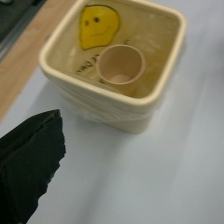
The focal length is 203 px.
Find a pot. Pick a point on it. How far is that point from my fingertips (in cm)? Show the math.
Where the fingertips would meet: at (157, 125), depth ≈ 11.4 cm
Pot: at (129, 109), depth ≈ 24.3 cm
Forward = object depth − fingertip depth = 24.3 − 11.4 = 12.9 cm
Right of the fingertips ≈ -2.3 cm
Down from the fingertips ≈ -1.1 cm
Straight-line distance = √(forward² + right² + down²) = √(12.9² + (-2.3)² + (-1.1)²) = 13.1 cm
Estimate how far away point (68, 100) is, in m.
0.294
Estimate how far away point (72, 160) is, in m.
0.348
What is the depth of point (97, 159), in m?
0.350
